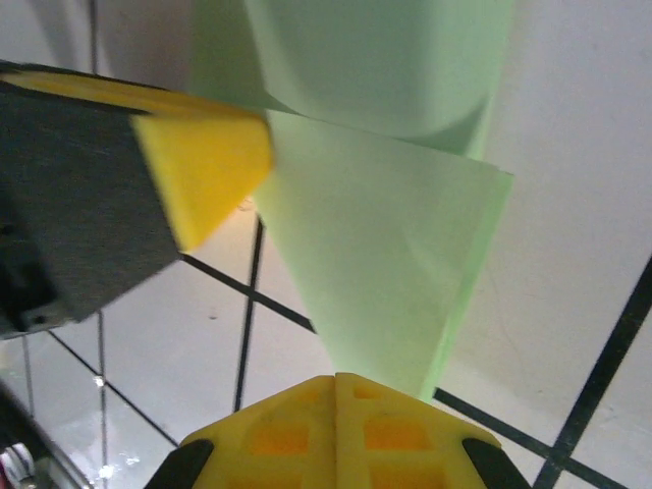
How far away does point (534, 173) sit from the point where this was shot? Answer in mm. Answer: 85
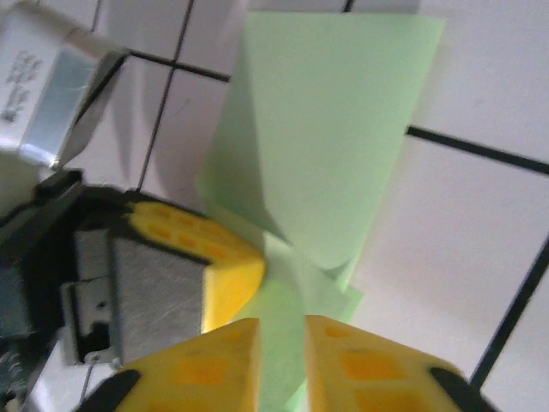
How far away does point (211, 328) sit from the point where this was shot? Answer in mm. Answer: 137
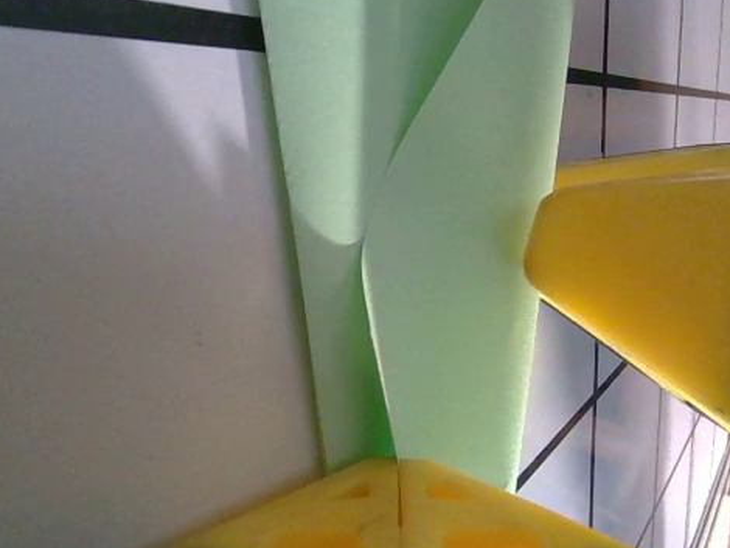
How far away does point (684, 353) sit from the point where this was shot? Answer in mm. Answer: 78
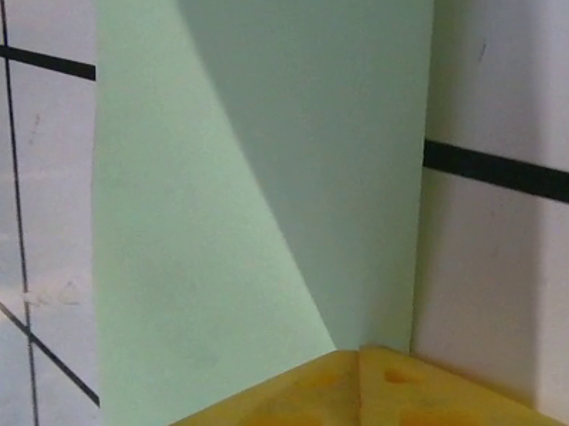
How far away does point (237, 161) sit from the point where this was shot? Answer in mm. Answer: 109
